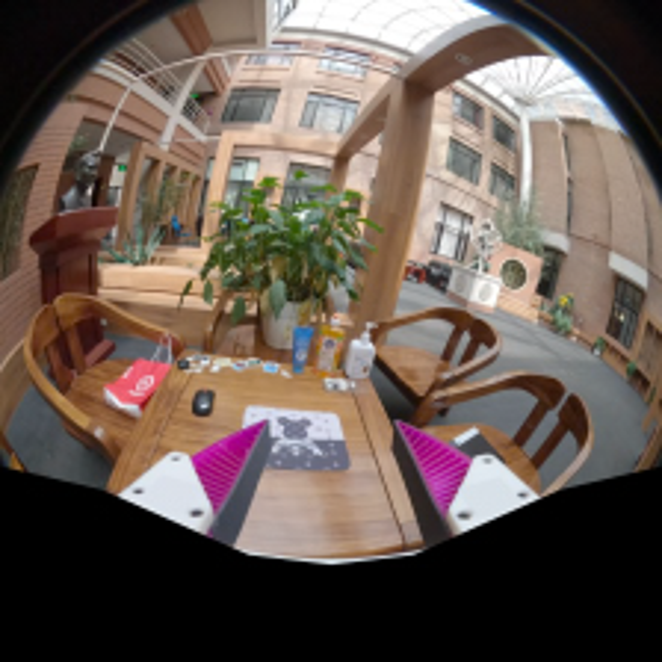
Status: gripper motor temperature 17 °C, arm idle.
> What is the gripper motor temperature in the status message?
17 °C
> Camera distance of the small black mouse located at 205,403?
approx. 1.9 ft
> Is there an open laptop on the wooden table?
No, there is no laptop on the table.
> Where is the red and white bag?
The red and white bag is on the seat of the wooden chair to the left of the table.
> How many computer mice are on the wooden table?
There is one computer mouse on the table.
